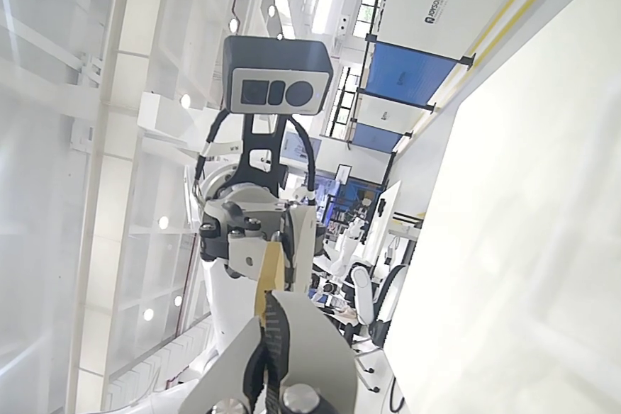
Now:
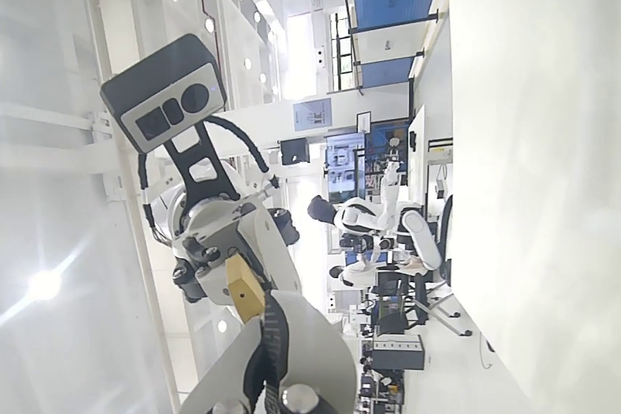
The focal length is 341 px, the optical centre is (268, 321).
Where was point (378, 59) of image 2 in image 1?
[372, 124]
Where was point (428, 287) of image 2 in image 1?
[354, 339]
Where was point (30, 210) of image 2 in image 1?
out of view
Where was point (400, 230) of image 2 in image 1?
[346, 280]
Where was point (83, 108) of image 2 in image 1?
[78, 46]
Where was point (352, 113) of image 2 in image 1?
[335, 162]
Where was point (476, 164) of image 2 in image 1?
[437, 250]
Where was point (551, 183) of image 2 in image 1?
[498, 288]
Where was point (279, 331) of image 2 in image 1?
on the gripper
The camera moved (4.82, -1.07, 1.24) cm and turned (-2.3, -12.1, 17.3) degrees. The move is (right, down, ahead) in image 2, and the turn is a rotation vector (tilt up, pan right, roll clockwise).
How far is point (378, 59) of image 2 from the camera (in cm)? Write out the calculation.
Same point in image 1: (372, 124)
Lens distortion: too large to triangulate
Estimated depth ≈ 438.7 cm
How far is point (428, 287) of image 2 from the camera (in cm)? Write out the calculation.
Same point in image 1: (354, 339)
Lens distortion: small
Without the rotation = (354, 339) rotated by (2.3, 12.1, -17.3) degrees = (435, 286)
Disparity in x = 435 − 428 = 7 px, too small to triangulate
Estimated depth ≈ 330.1 cm
